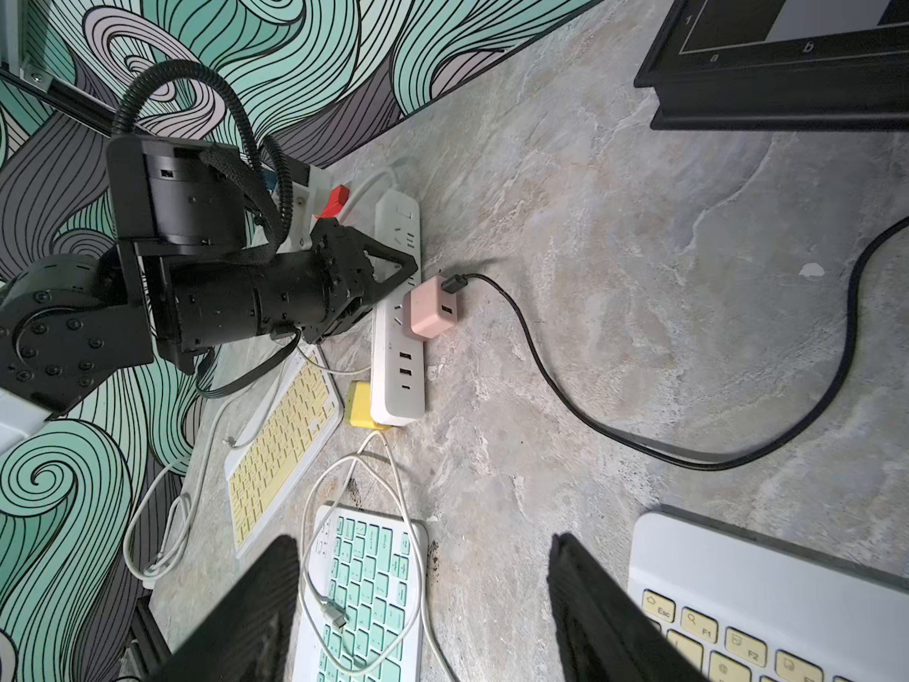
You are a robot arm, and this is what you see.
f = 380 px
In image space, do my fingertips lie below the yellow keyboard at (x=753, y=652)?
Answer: No.
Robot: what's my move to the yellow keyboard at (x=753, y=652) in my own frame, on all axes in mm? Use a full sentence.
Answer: I can touch the yellow keyboard at (x=753, y=652) with my fingertips by moving 149 millimetres right, 105 millimetres down and 32 millimetres forward.
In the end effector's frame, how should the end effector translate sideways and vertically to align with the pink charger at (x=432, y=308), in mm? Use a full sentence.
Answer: It's 12 millimetres right and 38 millimetres down in the gripper's frame.
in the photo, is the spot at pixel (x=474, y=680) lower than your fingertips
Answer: Yes.
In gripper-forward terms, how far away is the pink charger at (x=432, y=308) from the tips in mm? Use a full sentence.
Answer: Projected onto the approach axis, the distance from the fingertips to the pink charger at (x=432, y=308) comes to 241 millimetres.
